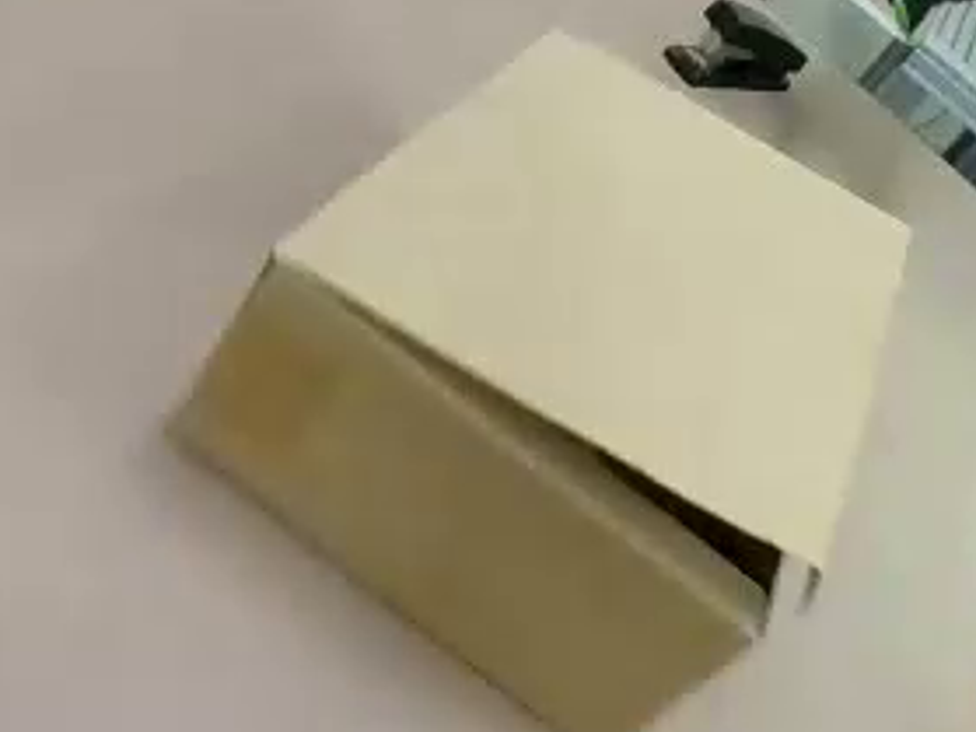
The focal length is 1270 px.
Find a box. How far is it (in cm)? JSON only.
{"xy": [550, 380], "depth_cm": 35.9}
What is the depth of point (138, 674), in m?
0.337
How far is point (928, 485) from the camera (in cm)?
65.5
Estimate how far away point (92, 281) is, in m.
0.414
